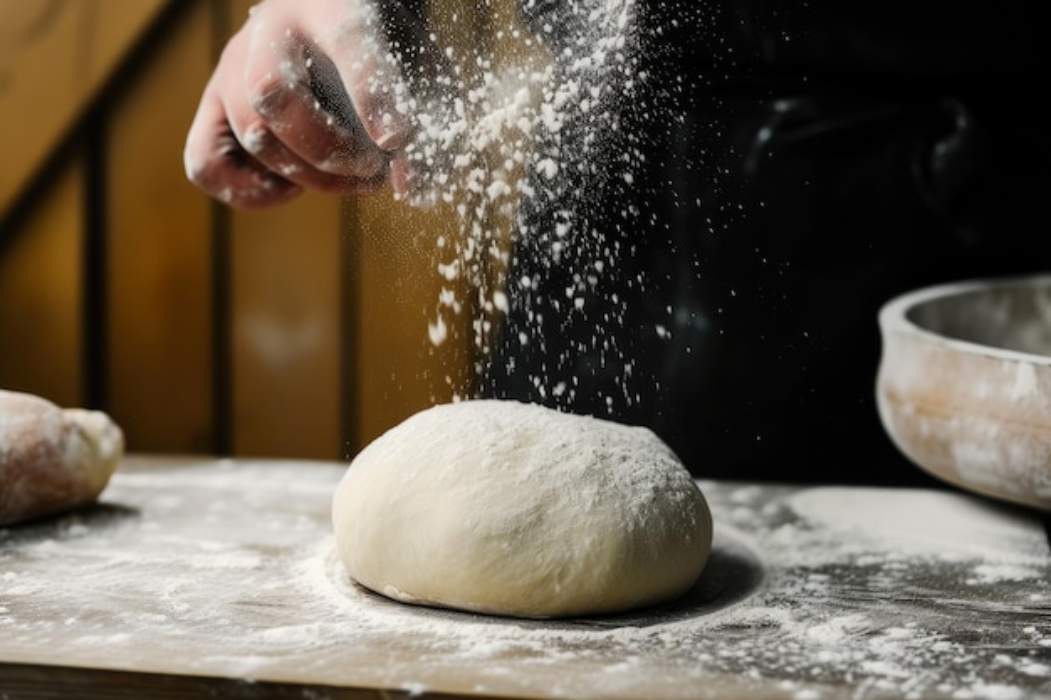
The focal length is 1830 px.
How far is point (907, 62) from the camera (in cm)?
114.9
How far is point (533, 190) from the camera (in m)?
0.98
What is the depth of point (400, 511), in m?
0.90
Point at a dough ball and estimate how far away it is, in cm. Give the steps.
Pixel: (521, 514)
Endpoints: (333, 504), (709, 524)
Span in the image = √((709 − 333)² + (524 − 504)²) = 377 px
Physical span ≈ 18.5 cm
Depth = focal length × physical span / span in the image = 1830 × 18.5 / 377 = 89.8 cm
